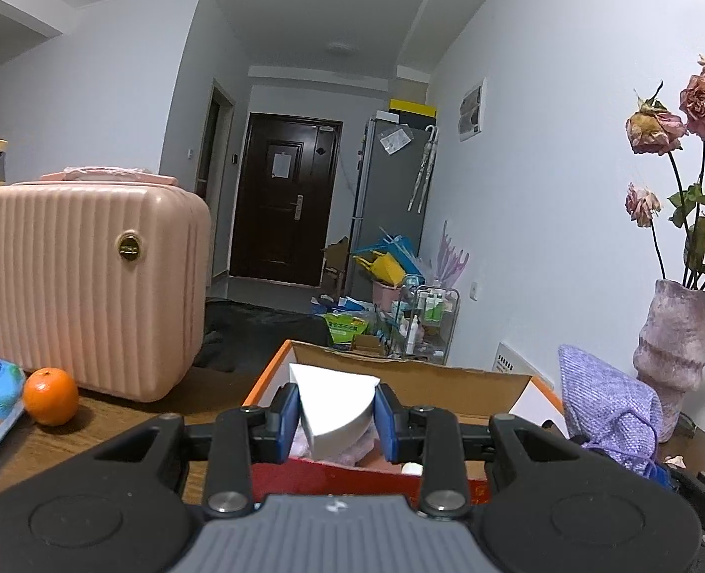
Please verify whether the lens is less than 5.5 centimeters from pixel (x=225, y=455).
no
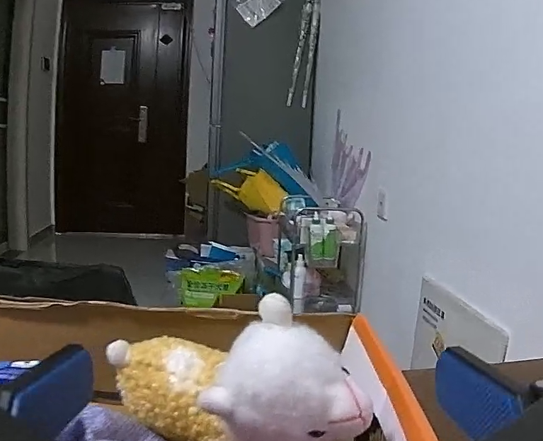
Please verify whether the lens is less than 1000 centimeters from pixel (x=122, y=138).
yes
